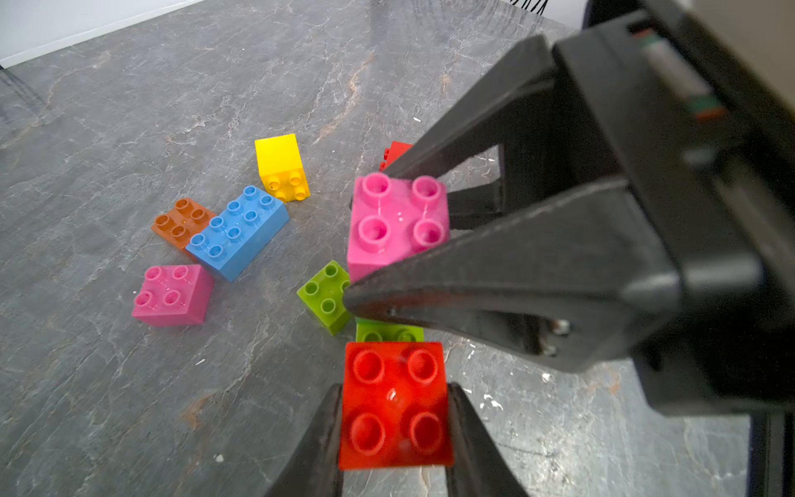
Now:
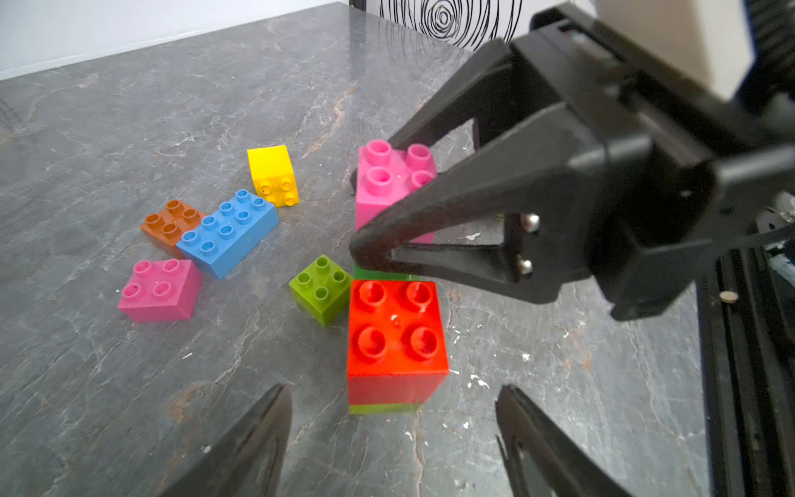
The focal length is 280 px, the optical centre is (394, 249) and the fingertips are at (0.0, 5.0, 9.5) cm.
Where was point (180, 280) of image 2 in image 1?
[189, 287]
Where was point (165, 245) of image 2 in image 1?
[176, 247]
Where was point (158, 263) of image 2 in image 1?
[168, 268]
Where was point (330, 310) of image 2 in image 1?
[337, 323]
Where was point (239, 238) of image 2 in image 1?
[248, 241]
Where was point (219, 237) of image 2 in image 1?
[227, 241]
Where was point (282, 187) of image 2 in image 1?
[291, 183]
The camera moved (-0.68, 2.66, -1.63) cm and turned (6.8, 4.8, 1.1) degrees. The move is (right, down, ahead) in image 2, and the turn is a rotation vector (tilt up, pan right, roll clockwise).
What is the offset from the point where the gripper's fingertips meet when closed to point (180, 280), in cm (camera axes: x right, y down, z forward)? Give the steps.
Same point in image 1: (189, 287)
Lens distortion: small
Corrected for the turn = (189, 287) rotated by (-6.8, -4.8, -1.1) degrees = (146, 330)
Disparity in y = 330 - 280 = 50 px
Pixels from centre = 330 - 249 = 81 px
Depth = (focal length * move down - pixels from centre * move ahead) / disparity = (280 * 2.66 - 81 * (-1.63)) / 50 = (744.8 - (-132.03)) / 50 = 876.83 / 50 = 17.5 cm
Right of the camera = (x - centre x) * depth / focal length = (180 - 394) * 17.5 / 280 = -13.4 cm
Down from the camera = (y - centre y) * depth / focal length = (280 - 249) * 17.5 / 280 = 1.9 cm
From the fingertips = (right, down, depth) - fingertips = (-13.4, 1.9, 17.5) - (0.0, 5.0, 9.5) = (-13.4, -3.1, 8.0) cm
Is that point where the fingertips would close? no
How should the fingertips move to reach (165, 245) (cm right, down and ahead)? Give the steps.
Same point in image 1: (176, 247)
Lens distortion: small
Corrected for the turn = (176, 247) rotated by (-6.8, -4.8, -1.1) degrees = (134, 286)
Disparity in y = 286 - 245 = 41 px
Pixels from centre = 286 - 249 = 37 px
Depth = (focal length * move down - pixels from centre * move ahead) / disparity = (280 * 2.66 - 37 * (-1.63)) / 41 = (744.8 - (-60.31)) / 41 = 805.11 / 41 = 19.6 cm
Right of the camera = (x - centre x) * depth / focal length = (165 - 394) * 19.6 / 280 = -16.0 cm
Down from the camera = (y - centre y) * depth / focal length = (245 - 249) * 19.6 / 280 = -0.3 cm
From the fingertips = (right, down, depth) - fingertips = (-16.0, -0.3, 19.6) - (0.0, 5.0, 9.5) = (-16.0, -5.3, 10.1) cm
Is that point where the fingertips would close? no
